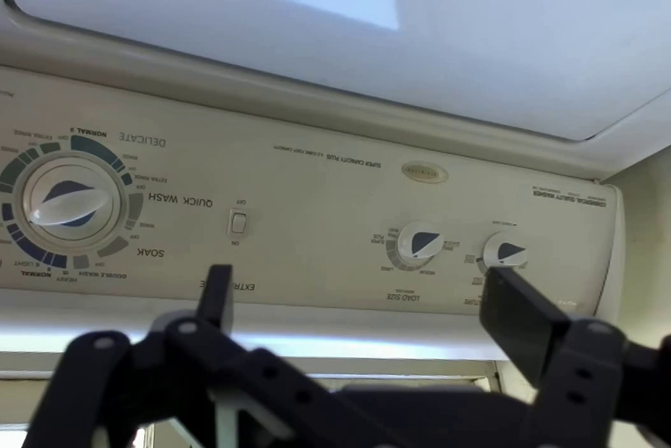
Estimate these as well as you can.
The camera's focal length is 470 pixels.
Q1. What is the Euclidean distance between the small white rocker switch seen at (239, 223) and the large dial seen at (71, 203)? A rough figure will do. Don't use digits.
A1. twelve centimetres

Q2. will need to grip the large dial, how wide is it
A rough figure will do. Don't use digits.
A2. nine centimetres

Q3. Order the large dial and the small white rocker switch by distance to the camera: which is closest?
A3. the large dial

